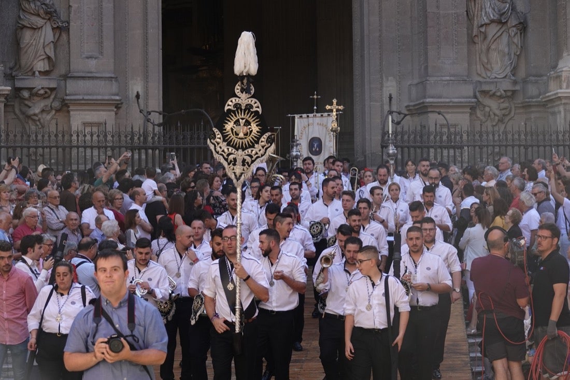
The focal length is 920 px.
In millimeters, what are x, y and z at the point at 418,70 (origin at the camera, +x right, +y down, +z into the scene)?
(3386, -3025, 23328)

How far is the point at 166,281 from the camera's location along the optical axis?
9.90 meters

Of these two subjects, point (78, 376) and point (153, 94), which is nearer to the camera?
point (78, 376)

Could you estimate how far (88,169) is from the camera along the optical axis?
58.4 ft

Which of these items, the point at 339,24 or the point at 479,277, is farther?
the point at 339,24

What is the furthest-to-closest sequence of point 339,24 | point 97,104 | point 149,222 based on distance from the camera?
point 339,24
point 97,104
point 149,222

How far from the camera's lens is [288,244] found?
10312 mm

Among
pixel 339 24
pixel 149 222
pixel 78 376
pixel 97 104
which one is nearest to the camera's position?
pixel 78 376

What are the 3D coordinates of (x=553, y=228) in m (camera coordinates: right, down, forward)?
(2.71, 0.39, 9.34)

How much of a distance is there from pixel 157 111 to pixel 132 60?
1.69m

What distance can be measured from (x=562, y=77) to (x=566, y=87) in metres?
0.26

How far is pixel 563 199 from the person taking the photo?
13.2m

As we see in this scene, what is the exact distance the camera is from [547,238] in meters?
9.28

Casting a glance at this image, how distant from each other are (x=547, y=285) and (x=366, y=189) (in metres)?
5.95

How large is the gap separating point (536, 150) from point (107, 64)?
34.8 feet

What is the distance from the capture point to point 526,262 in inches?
439

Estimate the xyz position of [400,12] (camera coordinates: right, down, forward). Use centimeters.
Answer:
(295, -454, 2364)

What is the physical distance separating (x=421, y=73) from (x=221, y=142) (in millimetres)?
14318

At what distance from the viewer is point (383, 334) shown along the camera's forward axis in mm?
8930

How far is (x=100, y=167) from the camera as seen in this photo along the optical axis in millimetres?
15953

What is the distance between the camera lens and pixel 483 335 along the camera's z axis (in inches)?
367

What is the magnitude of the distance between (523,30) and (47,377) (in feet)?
60.0

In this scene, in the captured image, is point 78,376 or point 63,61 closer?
point 78,376
